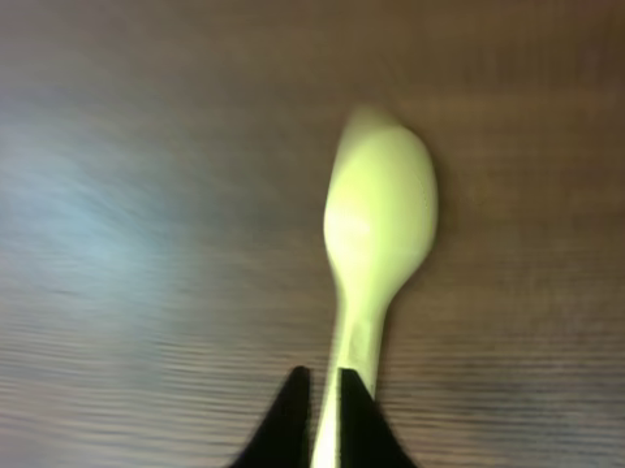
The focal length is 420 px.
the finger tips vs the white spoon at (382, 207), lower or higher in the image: lower
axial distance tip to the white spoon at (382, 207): 4 cm
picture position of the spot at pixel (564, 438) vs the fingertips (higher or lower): lower
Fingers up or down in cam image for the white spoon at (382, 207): up
